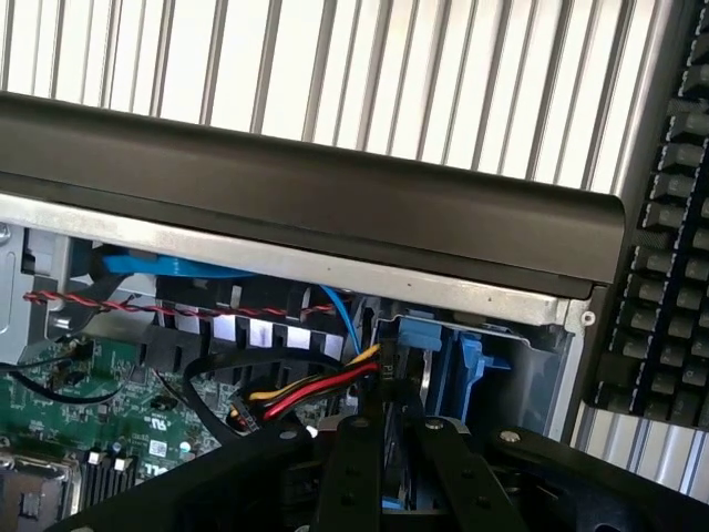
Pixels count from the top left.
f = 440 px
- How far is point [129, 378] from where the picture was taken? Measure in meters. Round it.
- Roughly 0.33 m
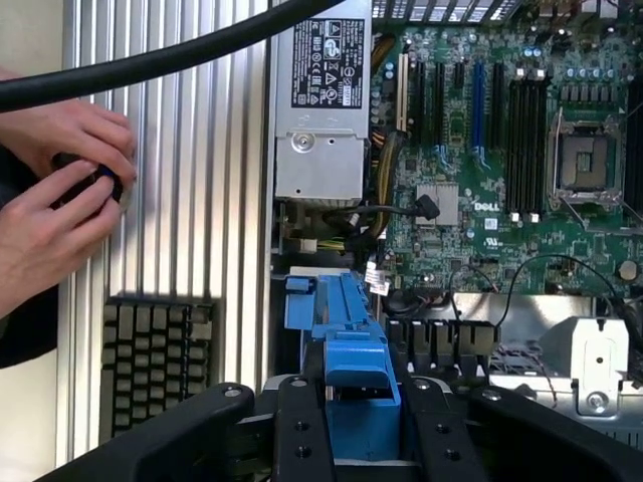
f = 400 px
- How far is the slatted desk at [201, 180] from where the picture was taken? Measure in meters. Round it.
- Roughly 0.46 m
